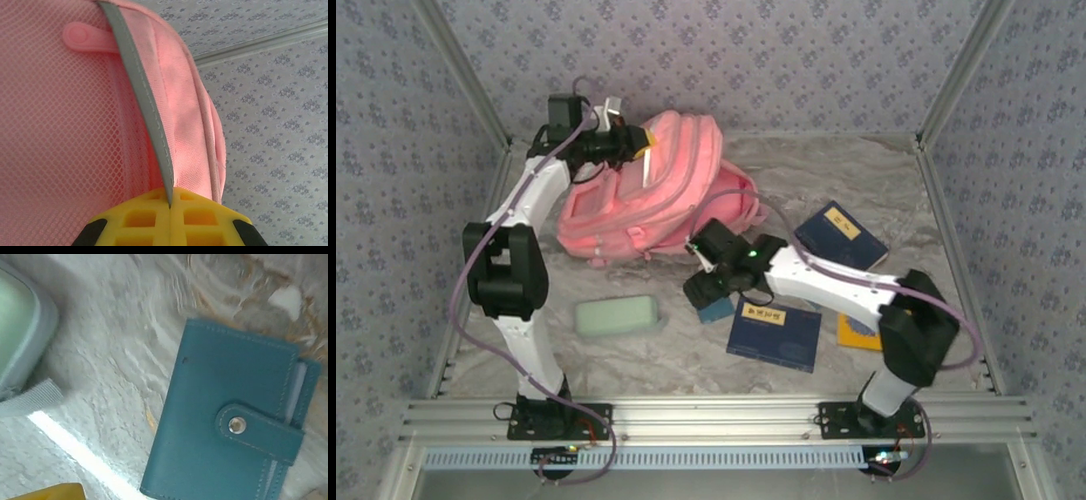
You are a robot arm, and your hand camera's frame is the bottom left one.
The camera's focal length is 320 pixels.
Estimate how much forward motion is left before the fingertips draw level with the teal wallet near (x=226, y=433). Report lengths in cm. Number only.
7.7

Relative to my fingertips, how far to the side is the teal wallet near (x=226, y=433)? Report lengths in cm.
right 1.2

